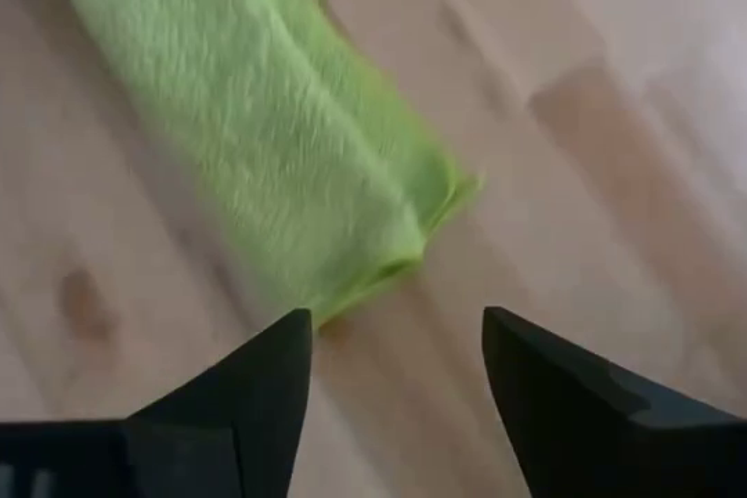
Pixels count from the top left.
Compute the distance along the gripper's forward axis from the finger tips to the lime green microfiber towel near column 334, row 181. Give it in centimetres. Digits only.
Answer: 8.8
Gripper aimed at the lime green microfiber towel, within 1 centimeter? True or false?
Answer: false
